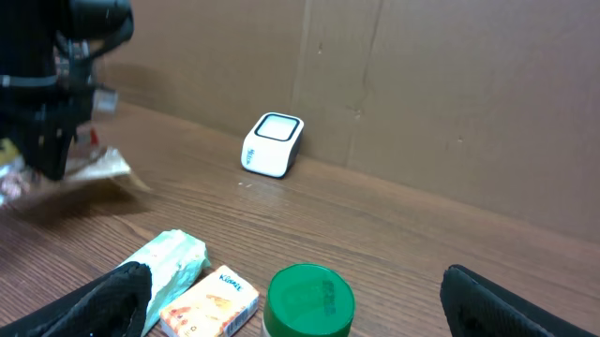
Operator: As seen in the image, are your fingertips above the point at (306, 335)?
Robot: Yep.
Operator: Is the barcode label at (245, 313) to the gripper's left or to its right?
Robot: left
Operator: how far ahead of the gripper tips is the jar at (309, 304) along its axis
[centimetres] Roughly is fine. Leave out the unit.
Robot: 8
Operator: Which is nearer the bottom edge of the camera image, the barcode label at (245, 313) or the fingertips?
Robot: The barcode label at (245, 313).
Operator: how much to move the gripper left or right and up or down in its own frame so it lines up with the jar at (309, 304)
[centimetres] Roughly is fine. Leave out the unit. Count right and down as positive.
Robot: (1, 11)
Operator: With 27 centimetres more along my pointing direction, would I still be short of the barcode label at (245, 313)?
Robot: Nope.
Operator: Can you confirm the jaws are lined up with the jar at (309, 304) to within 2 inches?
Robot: Nope.
